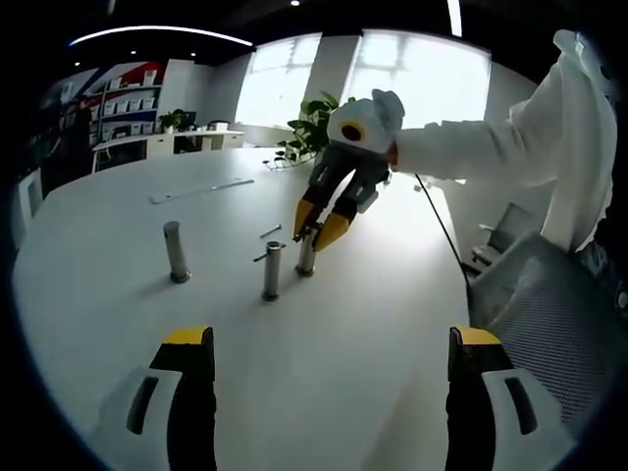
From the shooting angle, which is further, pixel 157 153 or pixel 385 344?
pixel 157 153

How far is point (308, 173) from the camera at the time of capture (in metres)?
0.776

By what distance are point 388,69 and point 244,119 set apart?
276.4 cm

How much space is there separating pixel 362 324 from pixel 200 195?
409 millimetres

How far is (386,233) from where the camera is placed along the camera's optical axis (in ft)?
1.414

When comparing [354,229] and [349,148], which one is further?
[354,229]

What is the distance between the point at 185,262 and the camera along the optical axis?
7.39 inches

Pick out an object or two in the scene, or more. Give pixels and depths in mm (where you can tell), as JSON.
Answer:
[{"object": "mesh chair", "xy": [549, 305]}, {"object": "white power strip", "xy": [201, 189], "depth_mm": 418}, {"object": "small loose cotter pin", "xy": [270, 232], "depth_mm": 322}]

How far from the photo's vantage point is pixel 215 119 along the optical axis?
3650 mm

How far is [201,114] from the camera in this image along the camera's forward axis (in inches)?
150.74

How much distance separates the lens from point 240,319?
172 millimetres

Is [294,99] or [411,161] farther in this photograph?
[294,99]

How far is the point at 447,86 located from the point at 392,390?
9.095ft

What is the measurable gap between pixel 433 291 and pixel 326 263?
0.550ft

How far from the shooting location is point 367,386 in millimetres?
140

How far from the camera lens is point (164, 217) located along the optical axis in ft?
0.919

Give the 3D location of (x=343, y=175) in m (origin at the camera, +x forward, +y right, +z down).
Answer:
(0.253, 0.021, -0.081)

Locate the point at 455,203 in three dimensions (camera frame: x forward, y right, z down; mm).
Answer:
(2020, 1457, -410)
